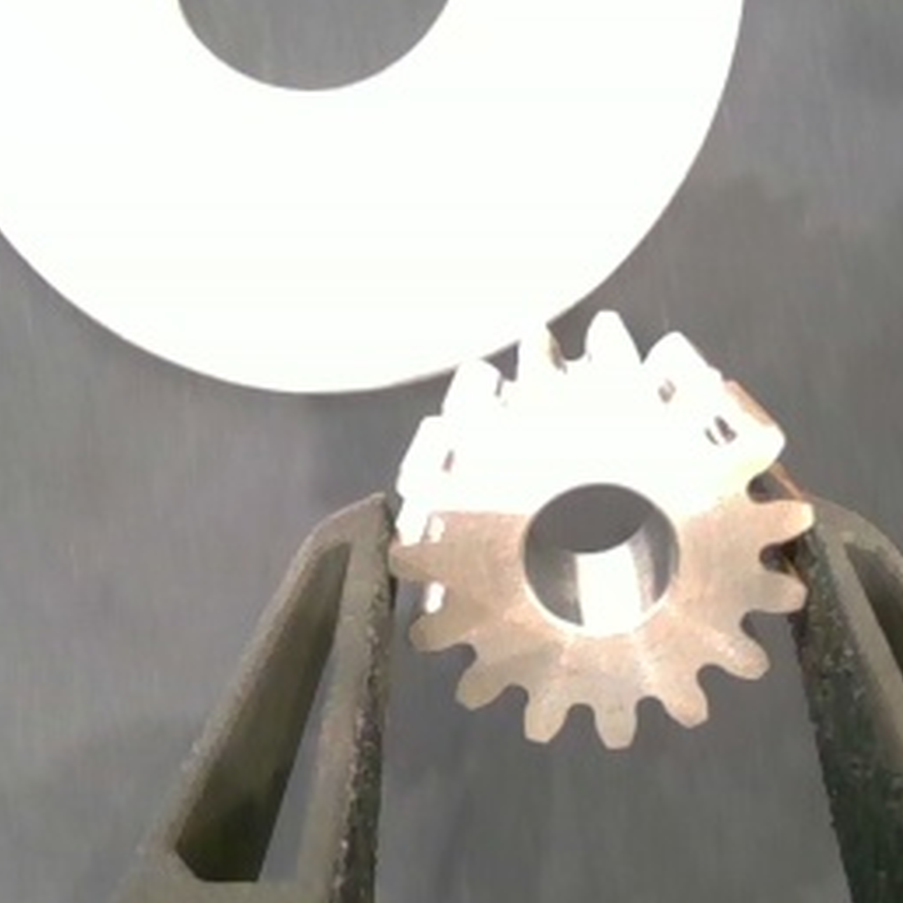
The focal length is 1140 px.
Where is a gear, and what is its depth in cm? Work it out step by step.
Pixel: (617, 432)
Opposite edges: (530, 342), (655, 699)
Span in the image = √((655 − 530)² + (699 − 342)²) = 378 px
True span ≈ 3.7 cm
Distance = focal length × true span / span in the image = 1140 × 3.7 / 378 = 11.2 cm
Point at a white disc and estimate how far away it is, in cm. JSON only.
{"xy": [320, 239], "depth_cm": 18.6}
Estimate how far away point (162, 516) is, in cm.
20.6
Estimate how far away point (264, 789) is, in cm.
8.8
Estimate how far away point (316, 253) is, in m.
0.187
